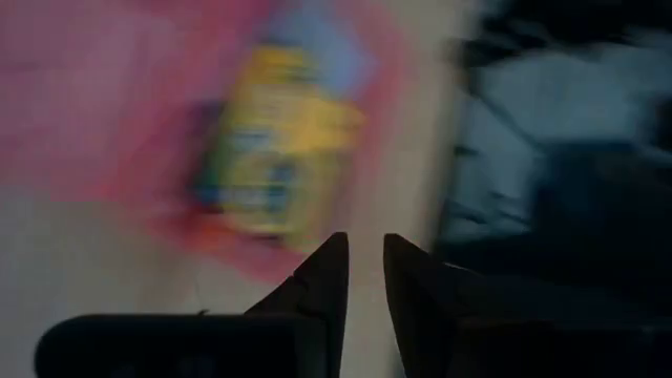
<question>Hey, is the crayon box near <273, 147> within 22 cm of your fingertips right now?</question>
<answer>yes</answer>
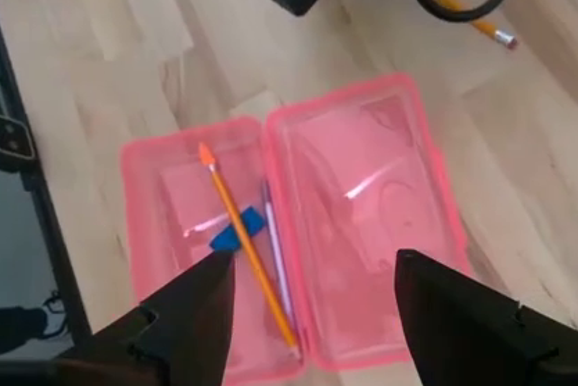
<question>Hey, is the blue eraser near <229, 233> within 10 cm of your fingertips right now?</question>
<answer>no</answer>
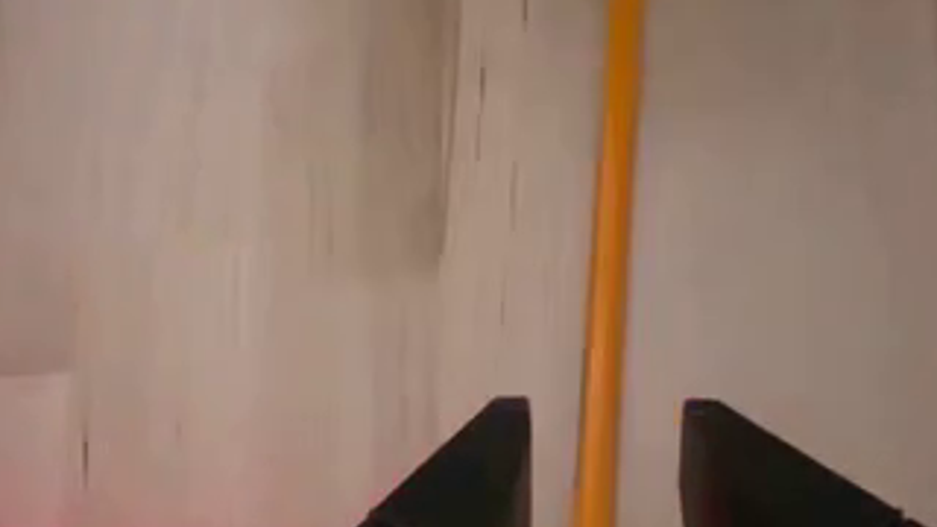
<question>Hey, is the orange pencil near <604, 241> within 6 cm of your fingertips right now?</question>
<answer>no</answer>
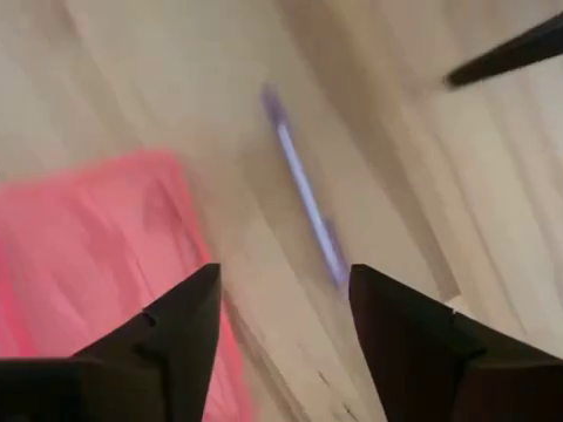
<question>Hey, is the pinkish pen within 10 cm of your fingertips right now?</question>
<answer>no</answer>
